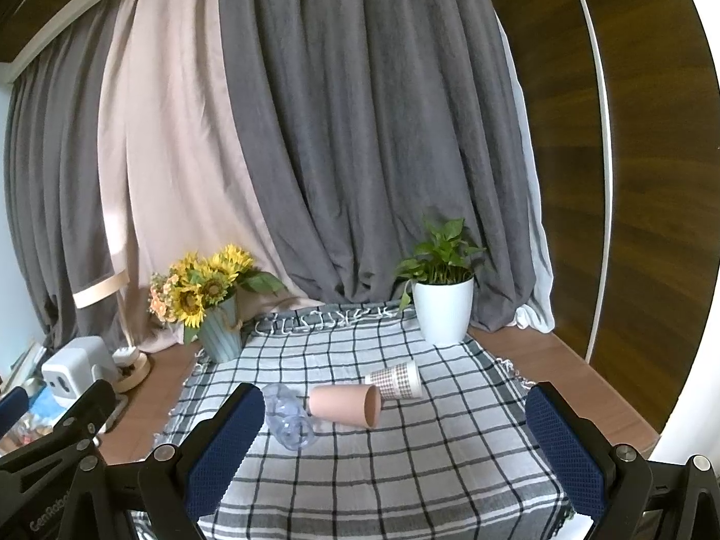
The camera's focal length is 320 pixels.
<question>Can I get the width of the white plant pot? Use m.</question>
<answer>0.121 m</answer>
